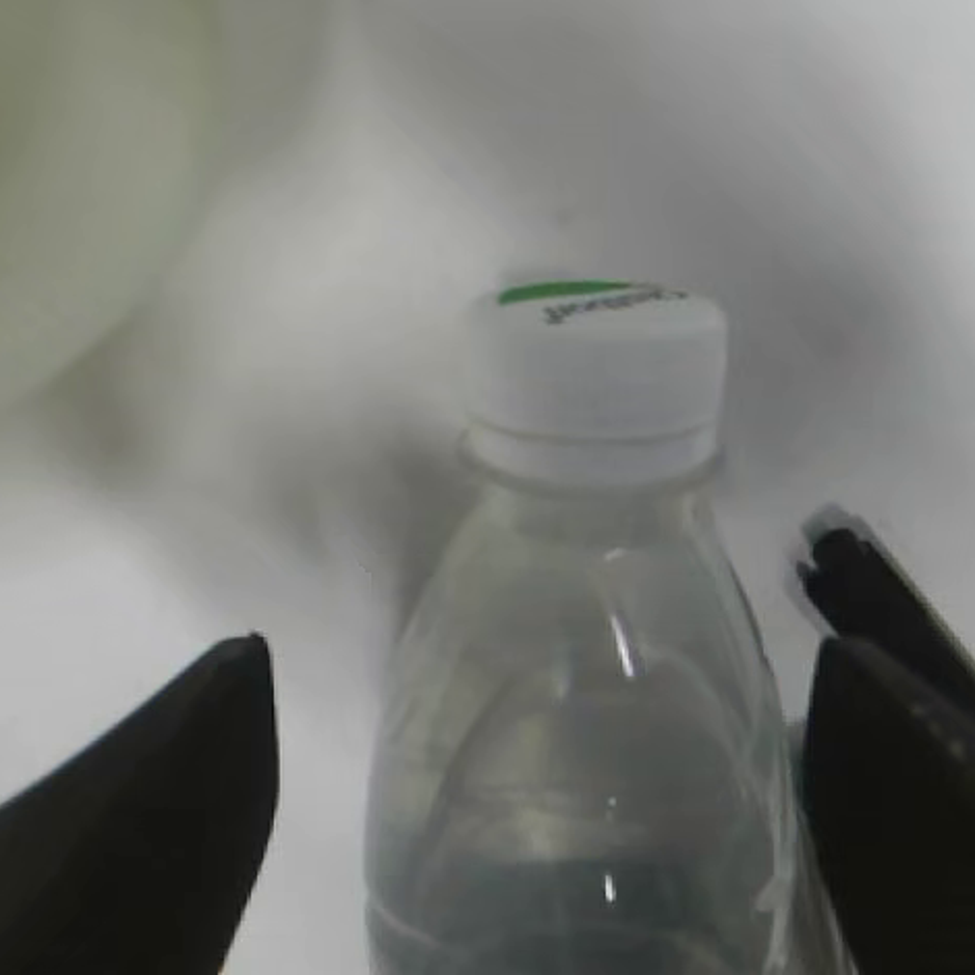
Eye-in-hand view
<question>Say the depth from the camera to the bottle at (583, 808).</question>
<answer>The bottle at (583, 808) sits about 0.172 metres away.</answer>
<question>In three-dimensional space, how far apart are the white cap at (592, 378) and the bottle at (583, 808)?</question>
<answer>Around 0.074 metres, point to point.</answer>
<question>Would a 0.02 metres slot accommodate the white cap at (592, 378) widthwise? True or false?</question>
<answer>false</answer>
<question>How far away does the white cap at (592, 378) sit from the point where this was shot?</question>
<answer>Close to 0.152 metres.</answer>
